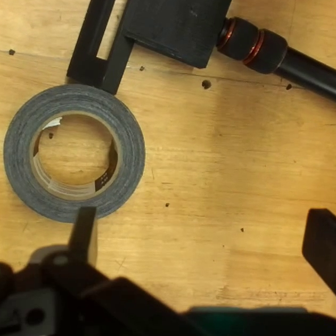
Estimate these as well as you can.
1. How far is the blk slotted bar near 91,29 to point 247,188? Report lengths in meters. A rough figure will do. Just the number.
0.23
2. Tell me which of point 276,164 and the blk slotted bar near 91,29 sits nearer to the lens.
blk slotted bar near 91,29
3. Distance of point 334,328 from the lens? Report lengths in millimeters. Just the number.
94
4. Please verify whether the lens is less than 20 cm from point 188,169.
No.
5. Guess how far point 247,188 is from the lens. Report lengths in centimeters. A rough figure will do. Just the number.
44
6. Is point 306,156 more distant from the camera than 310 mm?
Yes.
